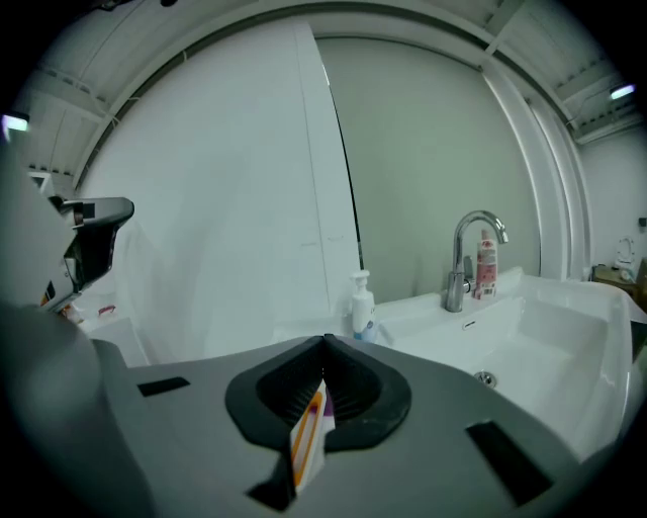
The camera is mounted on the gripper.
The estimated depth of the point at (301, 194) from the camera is 38.9cm.
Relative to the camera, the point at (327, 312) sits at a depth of 40.5cm.
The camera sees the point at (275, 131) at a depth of 37.6cm.
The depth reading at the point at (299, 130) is 37.4cm.
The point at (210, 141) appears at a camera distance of 38.1cm.
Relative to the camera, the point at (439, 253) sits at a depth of 53.9cm.
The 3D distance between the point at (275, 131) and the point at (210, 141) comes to 25.1cm.
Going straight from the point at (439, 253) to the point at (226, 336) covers 84.4cm.
